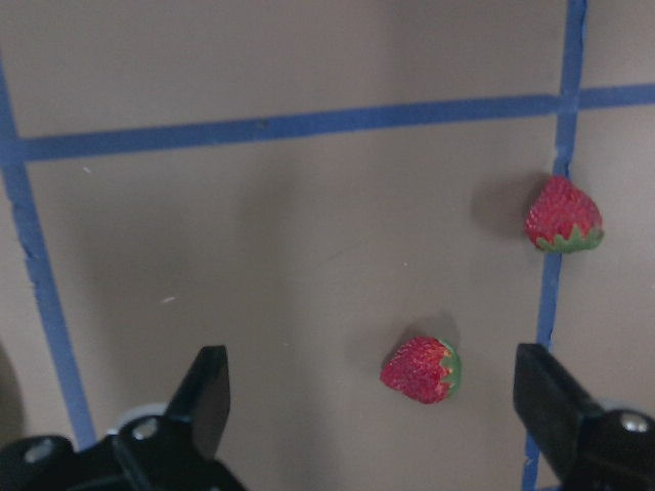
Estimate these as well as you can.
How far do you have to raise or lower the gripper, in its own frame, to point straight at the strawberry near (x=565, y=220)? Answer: The TCP, moving up or down in gripper coordinates to center on the strawberry near (x=565, y=220), needs to go 3.8 cm up.
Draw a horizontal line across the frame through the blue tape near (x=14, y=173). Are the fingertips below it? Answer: Yes.
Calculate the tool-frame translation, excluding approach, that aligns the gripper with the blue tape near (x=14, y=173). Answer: To center the blue tape near (x=14, y=173) on the tool axis, the gripper moves 14.0 cm left and 5.9 cm up.
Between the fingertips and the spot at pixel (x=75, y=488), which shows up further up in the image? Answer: The fingertips are further up in the image.
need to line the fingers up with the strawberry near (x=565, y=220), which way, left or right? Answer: To line up with the strawberry near (x=565, y=220), the gripper must shift right.
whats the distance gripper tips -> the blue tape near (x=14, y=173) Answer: Measured from the fingertips, the blue tape near (x=14, y=173) is 15.7 cm away.
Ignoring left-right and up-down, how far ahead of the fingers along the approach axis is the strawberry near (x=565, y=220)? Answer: Only counting the approach direction, the strawberry near (x=565, y=220) is forward of the fingertip plane by 5.8 cm.
